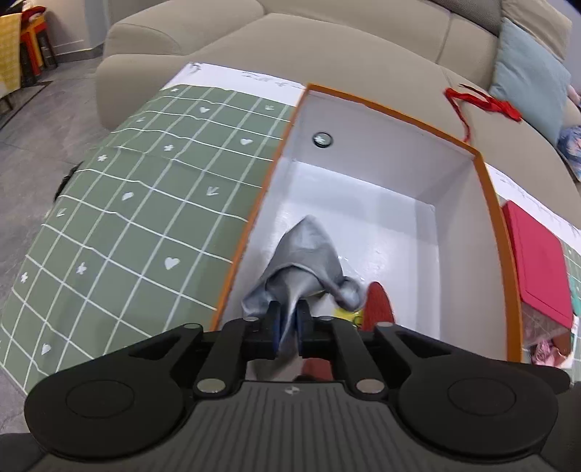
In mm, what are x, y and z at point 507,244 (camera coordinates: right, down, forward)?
(190, 2, 184)

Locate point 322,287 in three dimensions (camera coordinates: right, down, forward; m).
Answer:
(0.017, 0.025, 0.148)

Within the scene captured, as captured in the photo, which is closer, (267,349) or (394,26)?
(267,349)

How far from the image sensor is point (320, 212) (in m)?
0.30

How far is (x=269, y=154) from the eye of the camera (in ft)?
1.12

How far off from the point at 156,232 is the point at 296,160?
19.1 cm

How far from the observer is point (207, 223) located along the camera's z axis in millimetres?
276

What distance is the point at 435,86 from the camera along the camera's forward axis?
23.78 inches

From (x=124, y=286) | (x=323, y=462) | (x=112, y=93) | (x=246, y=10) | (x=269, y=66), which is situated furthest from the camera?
(x=246, y=10)

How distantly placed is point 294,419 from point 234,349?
33mm

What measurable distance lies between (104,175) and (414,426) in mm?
387

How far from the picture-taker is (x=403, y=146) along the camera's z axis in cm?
27.7

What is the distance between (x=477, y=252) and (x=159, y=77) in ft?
2.31

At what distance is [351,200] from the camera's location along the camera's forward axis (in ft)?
1.05

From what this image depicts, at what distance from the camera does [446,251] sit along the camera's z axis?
0.29m

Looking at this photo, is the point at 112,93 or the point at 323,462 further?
the point at 112,93

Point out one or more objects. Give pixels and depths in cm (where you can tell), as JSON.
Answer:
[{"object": "light blue cushion", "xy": [530, 76]}, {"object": "beige sofa", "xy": [327, 40], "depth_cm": 63.8}]

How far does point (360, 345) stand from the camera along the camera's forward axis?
8.0 centimetres
